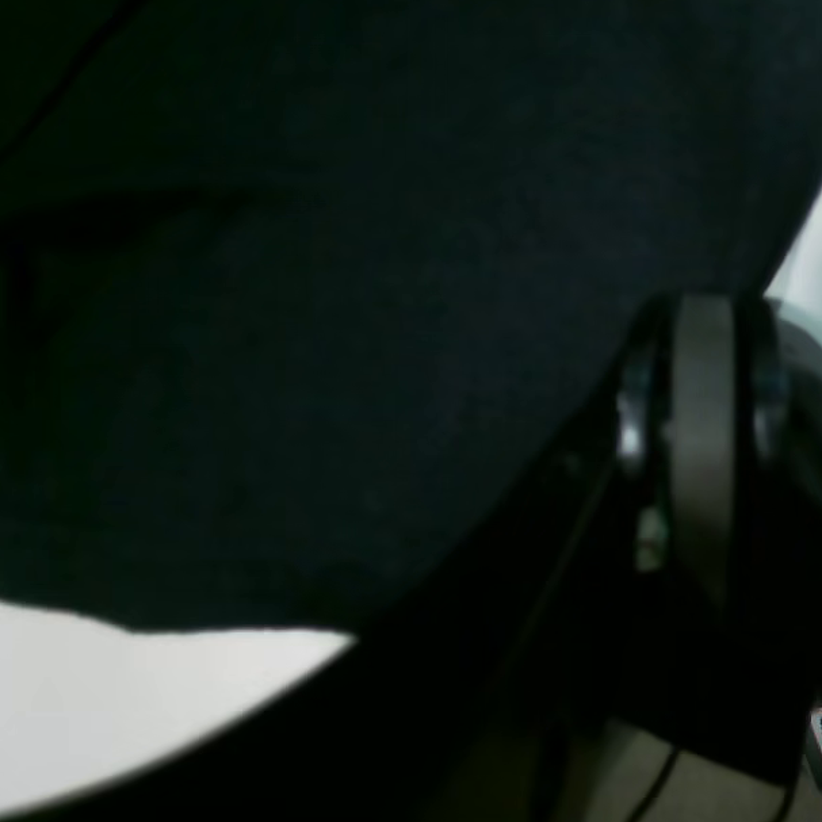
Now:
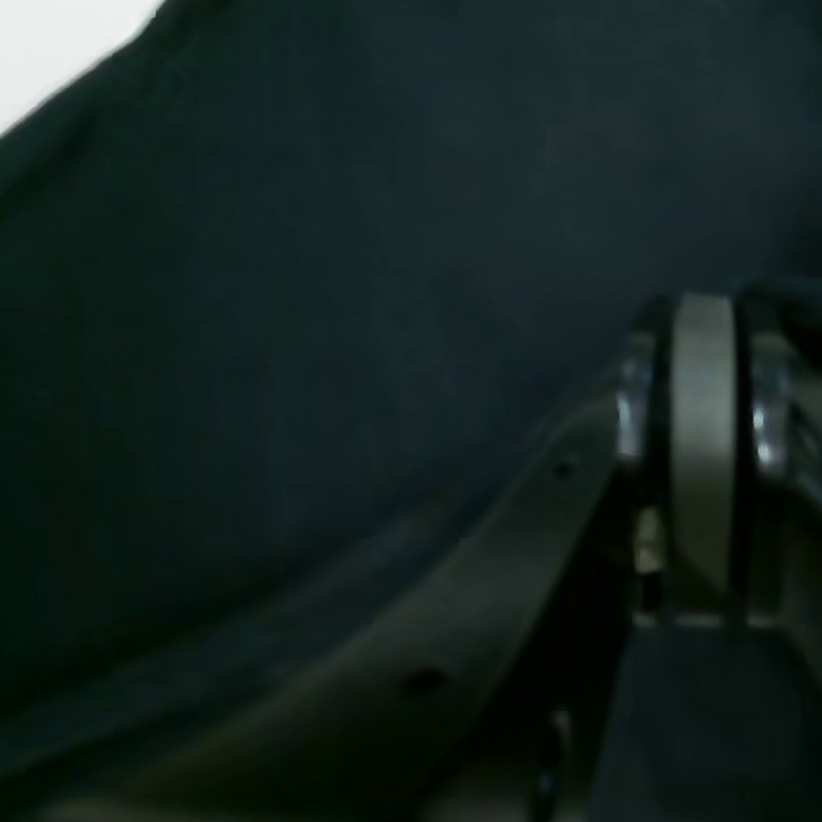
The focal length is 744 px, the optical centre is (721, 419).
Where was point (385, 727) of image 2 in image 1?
on the gripper
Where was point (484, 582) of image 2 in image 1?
on the gripper
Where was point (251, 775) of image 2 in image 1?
on the gripper
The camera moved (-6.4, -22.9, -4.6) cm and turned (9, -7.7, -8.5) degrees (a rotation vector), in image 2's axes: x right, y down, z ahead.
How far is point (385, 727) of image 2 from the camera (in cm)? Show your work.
In image 1: it moves with the camera, so can't triangulate
Estimated depth ≈ 5.3 cm
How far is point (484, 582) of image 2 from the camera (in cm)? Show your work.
In image 1: it moves with the camera, so can't triangulate
Estimated depth ≈ 6.9 cm
